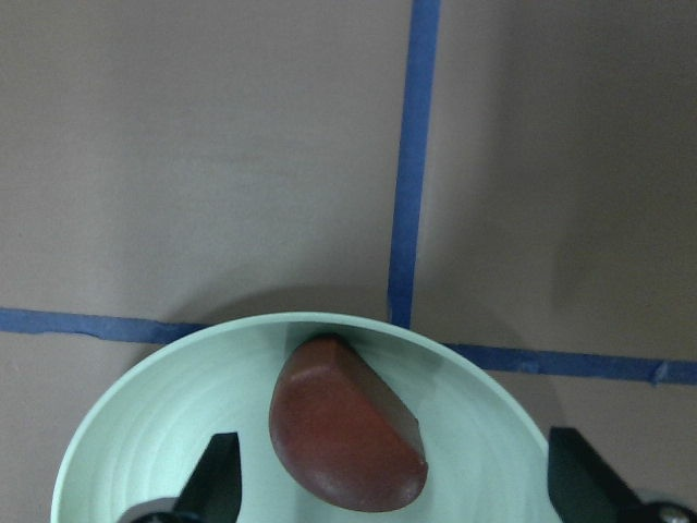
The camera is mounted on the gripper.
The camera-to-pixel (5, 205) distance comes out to 7.7 in.
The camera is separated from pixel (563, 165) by 7.3 in.
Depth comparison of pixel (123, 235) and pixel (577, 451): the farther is pixel (123, 235).
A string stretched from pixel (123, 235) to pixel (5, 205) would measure 1.8 in.
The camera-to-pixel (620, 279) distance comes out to 7.6 in.
